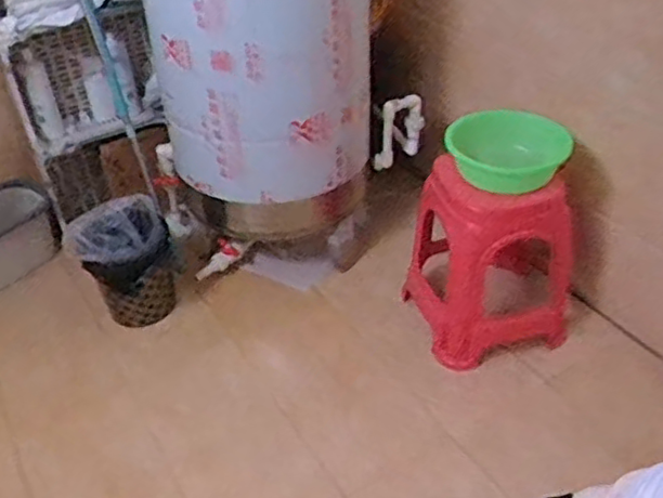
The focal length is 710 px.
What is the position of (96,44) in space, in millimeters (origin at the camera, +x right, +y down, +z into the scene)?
(-655, -570, 1979)

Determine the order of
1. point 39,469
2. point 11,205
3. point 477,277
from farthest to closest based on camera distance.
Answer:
1. point 11,205
2. point 477,277
3. point 39,469

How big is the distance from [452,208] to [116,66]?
1027 mm

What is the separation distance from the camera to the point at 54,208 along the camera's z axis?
6.797 ft

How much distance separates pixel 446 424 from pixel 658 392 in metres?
0.488

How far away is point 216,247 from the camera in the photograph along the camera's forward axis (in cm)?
205.3

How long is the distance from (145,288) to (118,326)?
12.6 centimetres

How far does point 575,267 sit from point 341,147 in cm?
65.9

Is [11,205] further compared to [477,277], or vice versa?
[11,205]

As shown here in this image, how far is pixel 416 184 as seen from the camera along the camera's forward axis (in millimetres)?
2105

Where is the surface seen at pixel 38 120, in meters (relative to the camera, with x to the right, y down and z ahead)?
(-0.827, -0.362, 2.000)

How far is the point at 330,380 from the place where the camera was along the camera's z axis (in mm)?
1654

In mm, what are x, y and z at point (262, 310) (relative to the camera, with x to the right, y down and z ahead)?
(-187, 167, 1929)

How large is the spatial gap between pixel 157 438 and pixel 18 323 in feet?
1.928

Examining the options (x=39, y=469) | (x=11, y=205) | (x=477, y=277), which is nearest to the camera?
(x=39, y=469)

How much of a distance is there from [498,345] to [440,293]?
0.204 meters

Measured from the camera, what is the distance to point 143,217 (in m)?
1.930

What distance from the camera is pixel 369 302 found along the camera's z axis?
6.355ft

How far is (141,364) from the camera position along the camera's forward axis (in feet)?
6.126

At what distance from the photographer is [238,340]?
1.909 metres

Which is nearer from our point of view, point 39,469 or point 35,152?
point 39,469

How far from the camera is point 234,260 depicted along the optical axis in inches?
80.13

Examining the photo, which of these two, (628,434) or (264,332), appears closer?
(628,434)
